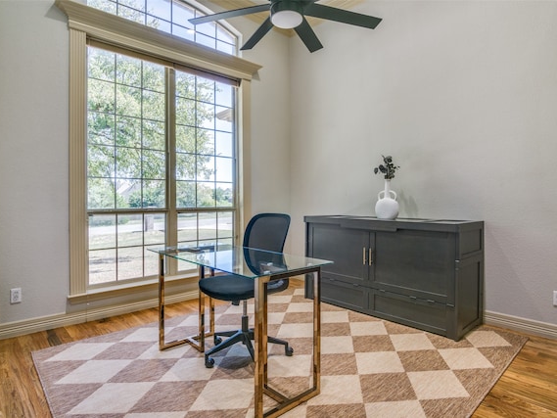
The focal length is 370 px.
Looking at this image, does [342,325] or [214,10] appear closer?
[342,325]

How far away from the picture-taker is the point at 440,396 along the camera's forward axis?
2.08 meters

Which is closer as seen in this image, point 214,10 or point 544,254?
point 544,254

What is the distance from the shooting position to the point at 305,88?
4714 mm

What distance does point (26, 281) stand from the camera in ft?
9.58

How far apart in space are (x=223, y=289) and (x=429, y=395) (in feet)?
4.42

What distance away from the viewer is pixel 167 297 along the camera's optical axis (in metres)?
3.77

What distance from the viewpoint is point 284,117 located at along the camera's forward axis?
486cm

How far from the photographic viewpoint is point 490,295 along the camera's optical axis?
320cm

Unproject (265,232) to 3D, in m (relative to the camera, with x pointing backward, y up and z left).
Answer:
(-2.91, -0.18, 0.10)

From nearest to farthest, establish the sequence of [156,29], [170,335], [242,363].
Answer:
[242,363]
[170,335]
[156,29]

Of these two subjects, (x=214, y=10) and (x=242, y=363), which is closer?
(x=242, y=363)

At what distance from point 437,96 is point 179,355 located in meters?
3.15

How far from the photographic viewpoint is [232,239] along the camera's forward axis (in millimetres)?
4374

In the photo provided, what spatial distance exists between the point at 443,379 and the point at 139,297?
2.69m

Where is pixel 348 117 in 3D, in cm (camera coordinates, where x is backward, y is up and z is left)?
(-424, 104, -80)

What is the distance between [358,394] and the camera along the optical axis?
2.10 meters

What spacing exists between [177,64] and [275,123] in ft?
4.72

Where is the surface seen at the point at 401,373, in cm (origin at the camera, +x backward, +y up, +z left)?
(-233, -103, -77)

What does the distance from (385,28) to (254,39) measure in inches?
63.0

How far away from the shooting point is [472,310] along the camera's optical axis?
3074 mm

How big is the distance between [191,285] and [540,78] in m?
3.65

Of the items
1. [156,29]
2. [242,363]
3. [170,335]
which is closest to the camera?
[242,363]
